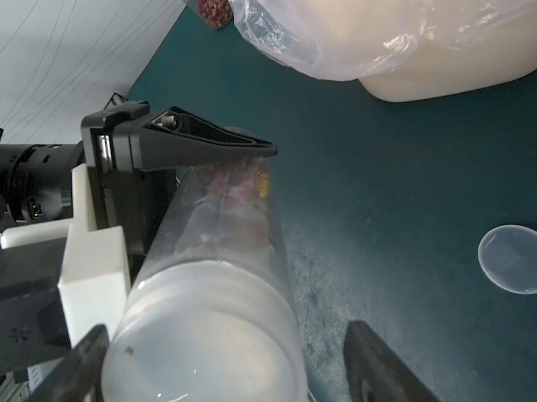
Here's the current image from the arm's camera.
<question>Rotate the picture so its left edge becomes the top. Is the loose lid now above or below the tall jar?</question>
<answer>below</answer>
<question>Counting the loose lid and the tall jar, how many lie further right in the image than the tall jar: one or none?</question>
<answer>one</answer>
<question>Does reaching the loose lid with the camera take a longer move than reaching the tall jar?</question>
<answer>yes</answer>
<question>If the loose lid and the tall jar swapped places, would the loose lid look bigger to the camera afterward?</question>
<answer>yes</answer>
